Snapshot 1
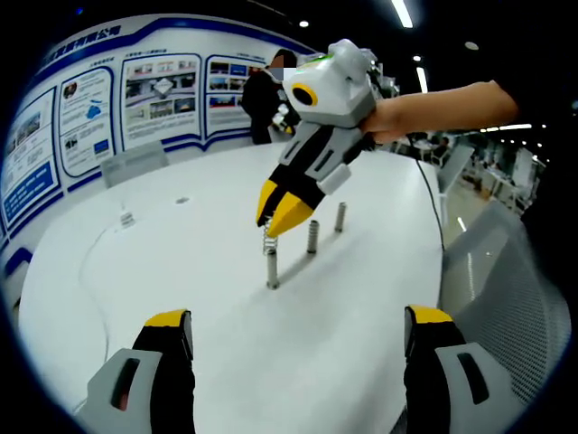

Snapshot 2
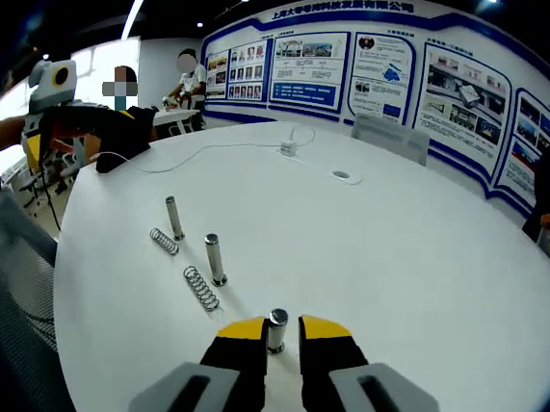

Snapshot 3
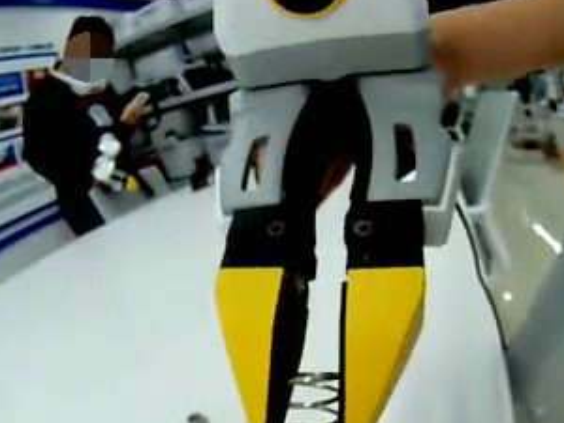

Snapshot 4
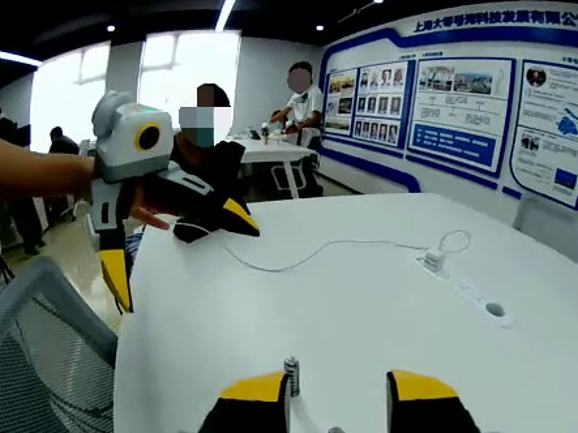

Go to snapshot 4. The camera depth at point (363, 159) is 367.6cm.
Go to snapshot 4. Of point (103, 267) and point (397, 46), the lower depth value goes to point (103, 267).
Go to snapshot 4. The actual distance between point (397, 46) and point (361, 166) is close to 176.2cm.
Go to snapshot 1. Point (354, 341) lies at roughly 17.6cm from the camera.
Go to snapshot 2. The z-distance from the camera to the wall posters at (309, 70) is 212.1cm.
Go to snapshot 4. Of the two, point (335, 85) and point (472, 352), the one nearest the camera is point (472, 352).
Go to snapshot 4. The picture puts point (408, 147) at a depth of 279.4cm.
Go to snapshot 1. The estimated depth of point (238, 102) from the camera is 211.8cm.
